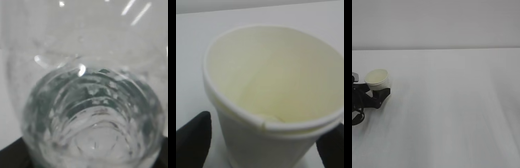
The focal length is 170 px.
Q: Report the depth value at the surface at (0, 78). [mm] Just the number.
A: 461
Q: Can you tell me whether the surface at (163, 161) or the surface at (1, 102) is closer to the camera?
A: surface at (163, 161)
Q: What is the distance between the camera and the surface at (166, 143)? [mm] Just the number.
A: 76
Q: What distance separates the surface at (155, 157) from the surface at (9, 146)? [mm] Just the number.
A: 61
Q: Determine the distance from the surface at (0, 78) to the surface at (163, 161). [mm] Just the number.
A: 470
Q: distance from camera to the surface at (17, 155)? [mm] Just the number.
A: 69
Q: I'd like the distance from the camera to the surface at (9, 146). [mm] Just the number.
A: 77
